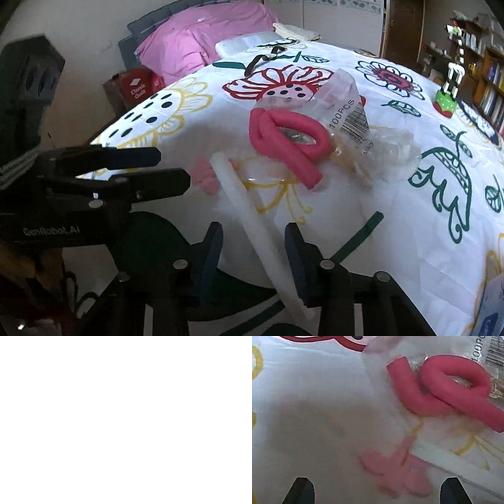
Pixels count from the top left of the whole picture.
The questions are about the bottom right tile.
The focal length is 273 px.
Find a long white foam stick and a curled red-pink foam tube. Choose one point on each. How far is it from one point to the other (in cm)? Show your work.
Long white foam stick: at (460, 461), depth ≈ 16.8 cm
Curled red-pink foam tube: at (447, 390), depth ≈ 16.9 cm
Gap in the image plane ≈ 4.6 cm
Depth gap = 16.9 - 16.8 = 0.1 cm
Total distance = √(gap in the image plane² + depth gap²) = √(4.6² + 0.1²) = 4.6 cm
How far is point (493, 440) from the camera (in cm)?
18.6
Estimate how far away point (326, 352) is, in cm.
20.5
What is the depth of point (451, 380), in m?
0.172
